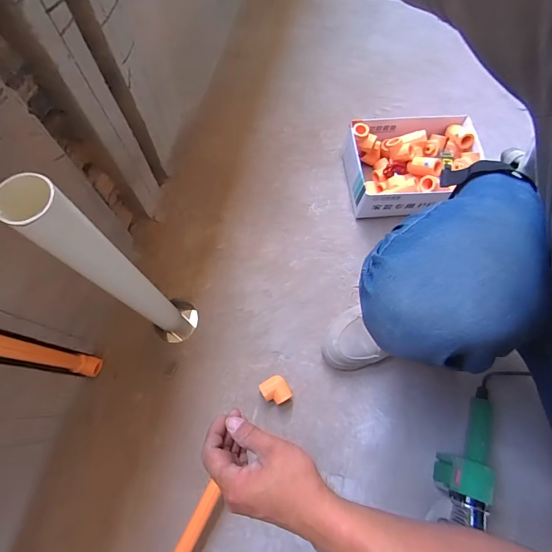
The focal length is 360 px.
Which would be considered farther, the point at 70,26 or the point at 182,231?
the point at 182,231

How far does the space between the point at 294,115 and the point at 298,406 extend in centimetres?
70.8

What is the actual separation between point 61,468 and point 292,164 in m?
0.780

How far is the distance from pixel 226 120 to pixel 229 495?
803 mm

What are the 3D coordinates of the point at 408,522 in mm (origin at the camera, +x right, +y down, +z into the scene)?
(126, 233, 340)

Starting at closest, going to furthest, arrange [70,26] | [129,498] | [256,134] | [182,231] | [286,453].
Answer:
[286,453] → [70,26] → [129,498] → [182,231] → [256,134]

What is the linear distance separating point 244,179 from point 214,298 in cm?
29.4

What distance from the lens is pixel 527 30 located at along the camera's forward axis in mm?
175

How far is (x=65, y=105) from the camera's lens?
0.510 m

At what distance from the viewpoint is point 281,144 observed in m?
0.888

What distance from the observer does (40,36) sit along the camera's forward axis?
1.342 feet

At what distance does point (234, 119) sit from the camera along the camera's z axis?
2.895 ft

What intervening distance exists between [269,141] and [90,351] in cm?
61.9

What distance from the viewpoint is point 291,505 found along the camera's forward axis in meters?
0.328

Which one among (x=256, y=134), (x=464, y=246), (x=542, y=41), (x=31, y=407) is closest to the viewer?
(x=542, y=41)

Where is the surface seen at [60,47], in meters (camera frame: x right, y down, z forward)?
(-0.268, -0.285, 0.441)

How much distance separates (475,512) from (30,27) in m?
0.861

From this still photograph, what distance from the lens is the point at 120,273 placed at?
47.0 centimetres

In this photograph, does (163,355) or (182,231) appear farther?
(182,231)

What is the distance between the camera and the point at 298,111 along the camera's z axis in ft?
3.020

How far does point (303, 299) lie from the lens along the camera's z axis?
2.499ft

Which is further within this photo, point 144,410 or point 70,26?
point 144,410

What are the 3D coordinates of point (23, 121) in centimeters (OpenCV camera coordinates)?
(-29.3, -17.9, 41.4)
